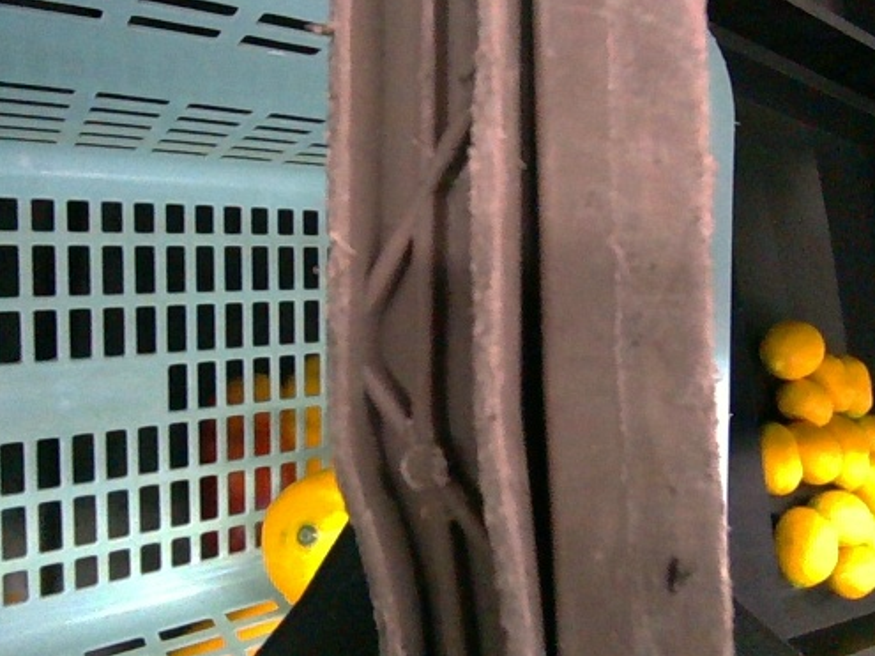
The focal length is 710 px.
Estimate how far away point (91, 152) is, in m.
0.289
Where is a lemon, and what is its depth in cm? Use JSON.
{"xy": [812, 556], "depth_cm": 74.5}
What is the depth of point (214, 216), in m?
0.324
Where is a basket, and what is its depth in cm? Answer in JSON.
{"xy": [92, 64], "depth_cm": 19.1}
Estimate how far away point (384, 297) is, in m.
0.074
